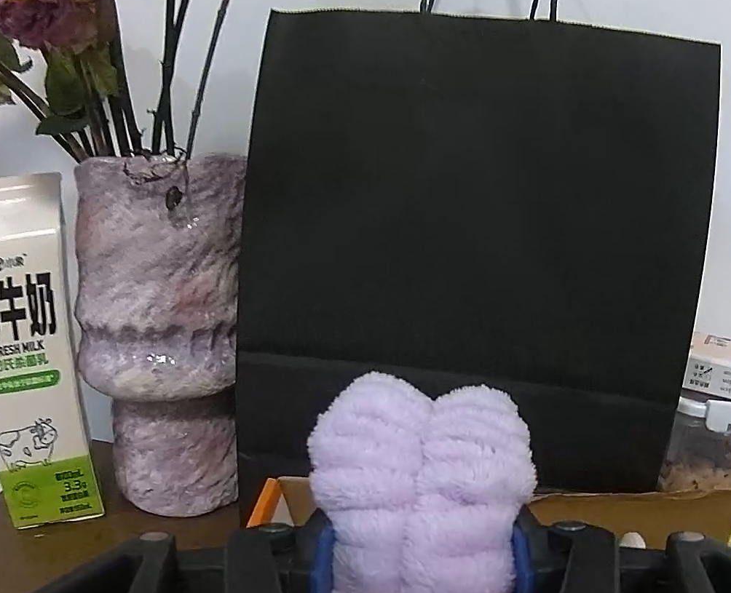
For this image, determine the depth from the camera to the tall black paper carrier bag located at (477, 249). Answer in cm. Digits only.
27.3
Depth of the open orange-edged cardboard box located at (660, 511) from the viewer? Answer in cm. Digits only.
26.1
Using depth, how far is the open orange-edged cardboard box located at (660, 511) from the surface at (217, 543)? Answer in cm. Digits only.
27.6
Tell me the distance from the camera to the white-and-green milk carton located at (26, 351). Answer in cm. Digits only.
29.0
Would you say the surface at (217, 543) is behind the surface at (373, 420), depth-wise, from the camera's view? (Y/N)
Y
